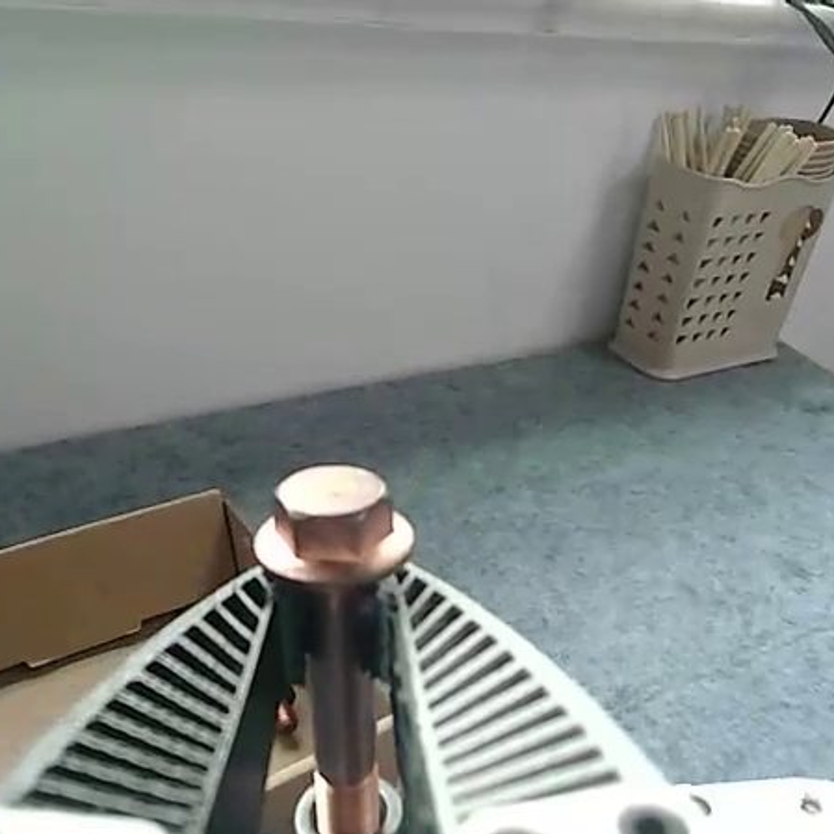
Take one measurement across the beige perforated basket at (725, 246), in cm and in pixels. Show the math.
Actual size: about 15.3 cm
Opposite edges: (700, 374), (744, 184)
Size in pixels = sqrt((744 - 700)^2 + (374 - 184)^2) = 195 px
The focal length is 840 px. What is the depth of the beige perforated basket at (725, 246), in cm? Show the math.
Distance from the camera = focal length * actual size / size in pixels = 840 * 15.3 / 195 = 65.9 cm
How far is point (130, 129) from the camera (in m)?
0.446
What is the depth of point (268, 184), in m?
0.500
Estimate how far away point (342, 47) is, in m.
0.479
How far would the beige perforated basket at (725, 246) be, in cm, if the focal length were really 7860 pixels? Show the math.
Distance from the camera = focal length * actual size / size in pixels = 7860 * 15.3 / 195 = 616.7 cm
